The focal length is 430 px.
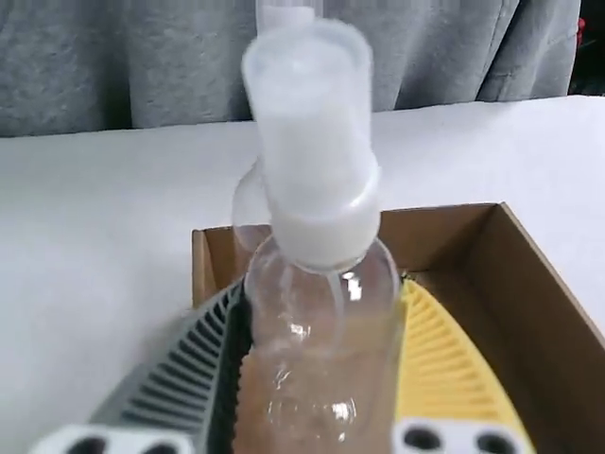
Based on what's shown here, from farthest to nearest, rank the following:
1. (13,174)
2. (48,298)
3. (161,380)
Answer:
(13,174) → (48,298) → (161,380)

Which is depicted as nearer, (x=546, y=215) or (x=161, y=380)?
(x=161, y=380)

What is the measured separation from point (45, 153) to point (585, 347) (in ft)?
1.418

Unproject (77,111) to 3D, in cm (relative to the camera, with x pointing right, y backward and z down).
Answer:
(-21.2, -40.5, -11.4)

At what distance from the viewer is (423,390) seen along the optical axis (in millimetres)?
88

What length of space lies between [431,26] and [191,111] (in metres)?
0.241

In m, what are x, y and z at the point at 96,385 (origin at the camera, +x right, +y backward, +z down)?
(-0.114, -0.238, 0.085)

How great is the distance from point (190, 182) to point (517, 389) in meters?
0.282

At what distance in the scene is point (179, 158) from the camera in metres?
0.389

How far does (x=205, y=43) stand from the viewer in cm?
37.6

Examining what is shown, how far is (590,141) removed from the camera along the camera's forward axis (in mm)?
437

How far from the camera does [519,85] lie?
45.7cm

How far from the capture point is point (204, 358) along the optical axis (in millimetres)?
96

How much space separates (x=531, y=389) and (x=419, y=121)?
0.970 feet

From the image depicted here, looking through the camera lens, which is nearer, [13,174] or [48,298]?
[48,298]

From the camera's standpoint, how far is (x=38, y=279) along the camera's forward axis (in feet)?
0.943

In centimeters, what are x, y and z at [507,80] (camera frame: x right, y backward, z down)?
(21.6, -45.3, -16.0)

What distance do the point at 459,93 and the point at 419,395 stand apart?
17.42 inches

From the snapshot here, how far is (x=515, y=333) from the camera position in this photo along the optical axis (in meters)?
0.259

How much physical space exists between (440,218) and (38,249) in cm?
27.9

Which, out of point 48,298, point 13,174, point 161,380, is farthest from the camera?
point 13,174

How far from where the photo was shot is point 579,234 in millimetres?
343

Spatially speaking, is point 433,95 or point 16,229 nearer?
point 16,229
